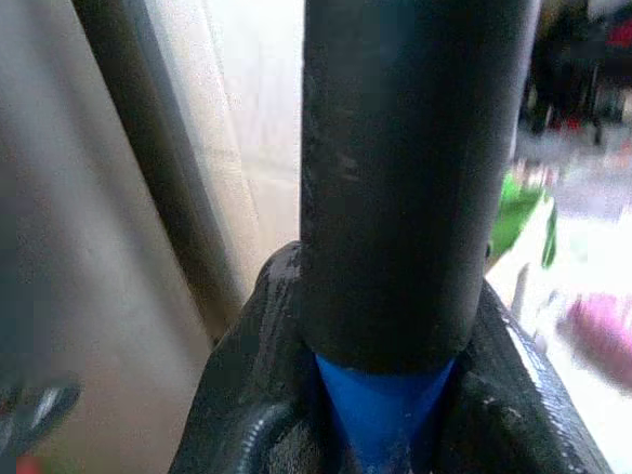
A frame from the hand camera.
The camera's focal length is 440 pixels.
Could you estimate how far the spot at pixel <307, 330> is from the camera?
6.1 cm.

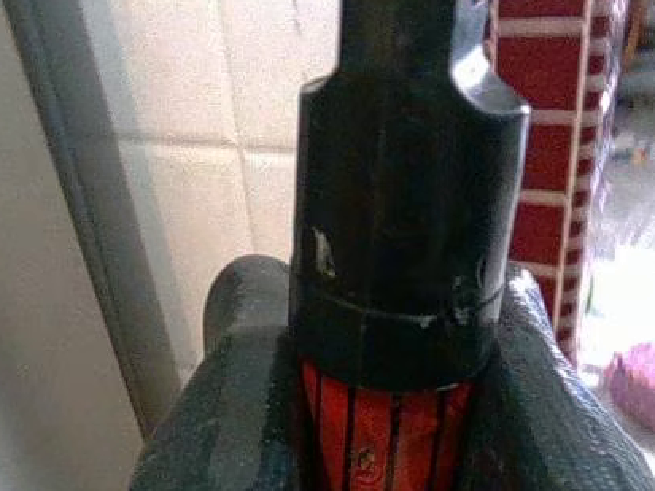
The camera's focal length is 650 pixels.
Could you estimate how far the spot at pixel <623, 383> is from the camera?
113.3 cm.

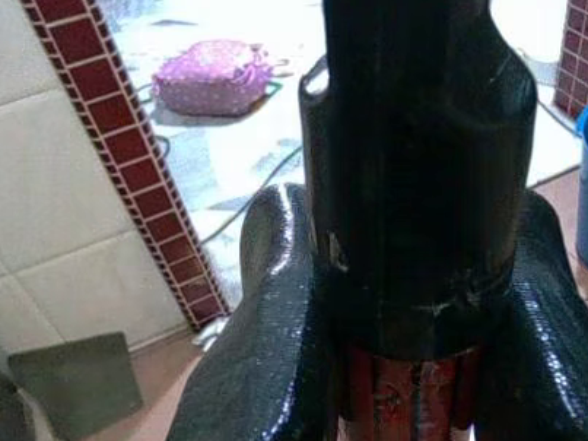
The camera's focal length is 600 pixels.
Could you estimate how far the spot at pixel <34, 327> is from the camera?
97.5 cm.

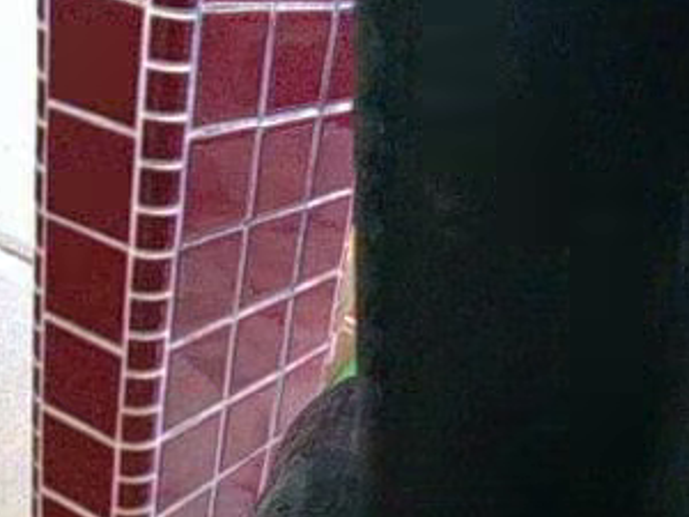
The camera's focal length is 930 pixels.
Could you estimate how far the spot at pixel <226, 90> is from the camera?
37.1 cm.

